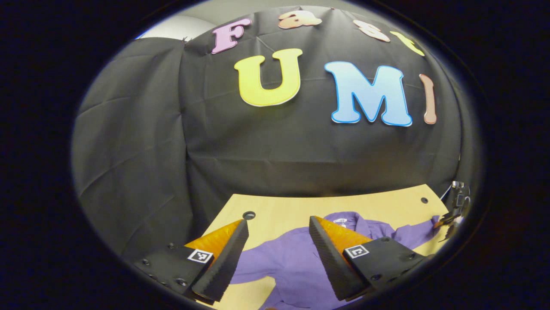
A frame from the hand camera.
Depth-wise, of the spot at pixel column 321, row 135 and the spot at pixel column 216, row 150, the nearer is the spot at pixel column 321, row 135.
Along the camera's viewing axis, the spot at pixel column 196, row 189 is 877 millimeters out.
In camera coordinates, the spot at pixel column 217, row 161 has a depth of 746 millimeters.
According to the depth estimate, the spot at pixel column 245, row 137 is 656 millimeters from the camera.
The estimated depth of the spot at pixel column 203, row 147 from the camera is 752 millimeters.
